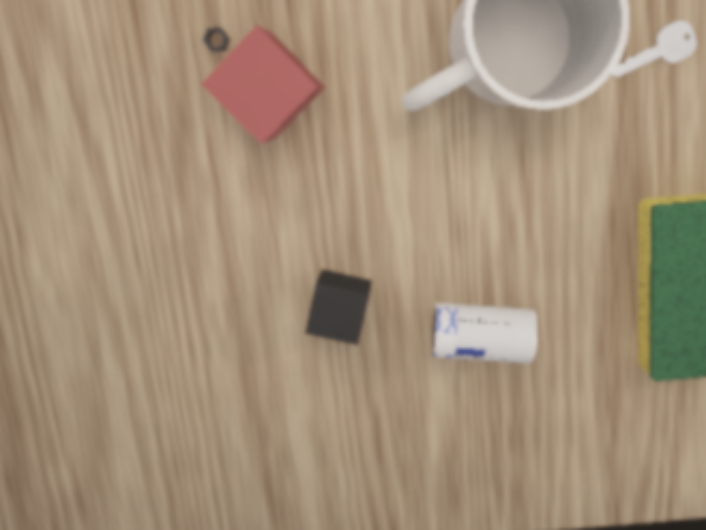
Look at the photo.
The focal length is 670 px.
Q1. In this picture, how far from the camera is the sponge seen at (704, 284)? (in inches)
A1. Around 15.1 inches.

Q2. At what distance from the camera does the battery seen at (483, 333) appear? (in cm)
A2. Around 39.7 centimetres.

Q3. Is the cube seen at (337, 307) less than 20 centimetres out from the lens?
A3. No.

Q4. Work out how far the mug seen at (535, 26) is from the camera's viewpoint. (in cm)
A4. Around 37.8 centimetres.

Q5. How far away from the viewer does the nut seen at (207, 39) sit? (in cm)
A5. Around 39.2 centimetres.

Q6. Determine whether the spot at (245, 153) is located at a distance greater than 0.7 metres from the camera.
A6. No.

